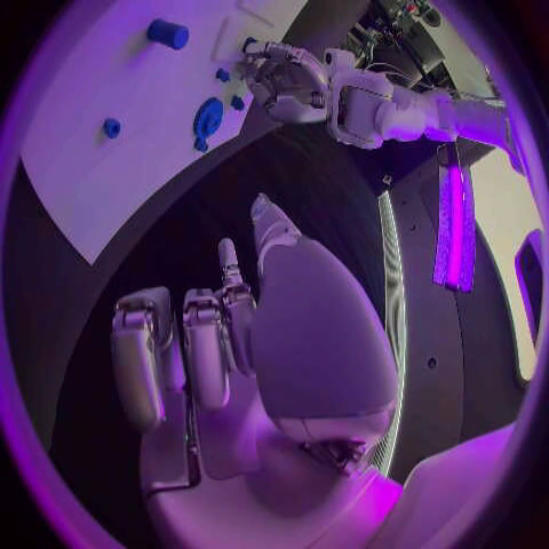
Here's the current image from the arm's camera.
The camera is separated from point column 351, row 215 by 139 cm.
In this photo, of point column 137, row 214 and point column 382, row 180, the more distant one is point column 382, row 180.
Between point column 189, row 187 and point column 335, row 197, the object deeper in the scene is point column 335, row 197.
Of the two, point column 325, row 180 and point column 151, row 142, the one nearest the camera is point column 151, row 142.
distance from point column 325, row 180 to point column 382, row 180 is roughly 159 cm
